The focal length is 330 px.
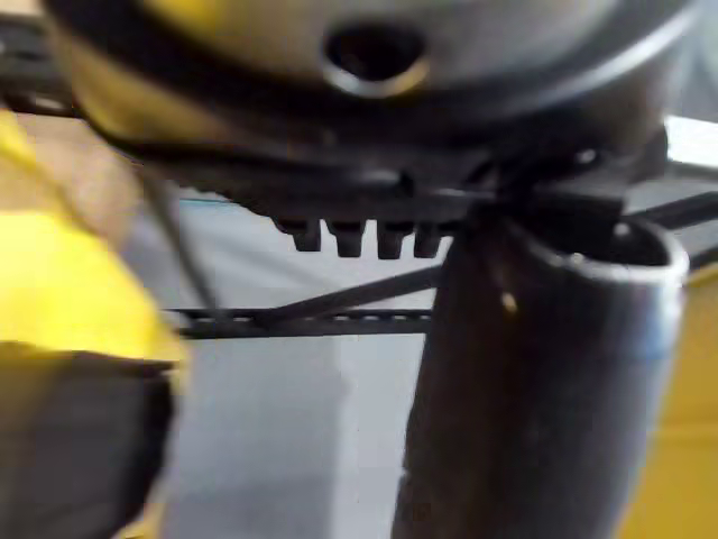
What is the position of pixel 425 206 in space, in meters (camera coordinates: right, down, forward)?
(0.010, -0.016, 0.063)

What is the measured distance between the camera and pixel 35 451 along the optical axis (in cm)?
13.2

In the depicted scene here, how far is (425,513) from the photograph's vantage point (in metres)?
0.079

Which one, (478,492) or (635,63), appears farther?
(478,492)

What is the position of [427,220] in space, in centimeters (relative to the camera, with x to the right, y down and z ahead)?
(1.2, -1.5, 7.2)

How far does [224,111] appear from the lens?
4.8 cm

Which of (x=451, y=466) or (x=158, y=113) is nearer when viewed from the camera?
(x=158, y=113)

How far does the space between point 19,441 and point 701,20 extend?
218mm

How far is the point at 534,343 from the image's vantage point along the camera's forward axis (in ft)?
0.169

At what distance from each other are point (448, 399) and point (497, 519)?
24 mm

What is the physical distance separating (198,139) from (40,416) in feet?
0.522

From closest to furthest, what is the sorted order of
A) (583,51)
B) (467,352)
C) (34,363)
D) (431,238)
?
(583,51) < (467,352) < (431,238) < (34,363)

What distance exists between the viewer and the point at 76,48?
41mm

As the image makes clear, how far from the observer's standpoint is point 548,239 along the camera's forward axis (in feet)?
0.177

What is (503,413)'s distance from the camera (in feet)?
0.185

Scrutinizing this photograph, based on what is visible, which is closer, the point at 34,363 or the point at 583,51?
the point at 583,51

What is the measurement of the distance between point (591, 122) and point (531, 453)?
5.0cm

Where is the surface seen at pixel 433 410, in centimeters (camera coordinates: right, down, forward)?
(1.3, 2.6, 7.2)

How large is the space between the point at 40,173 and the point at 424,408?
0.263 m

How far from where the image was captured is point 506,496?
60 millimetres

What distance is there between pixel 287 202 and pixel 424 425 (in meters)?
0.056

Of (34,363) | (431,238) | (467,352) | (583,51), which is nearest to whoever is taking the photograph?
(583,51)

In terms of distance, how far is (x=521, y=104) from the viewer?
4.4 cm
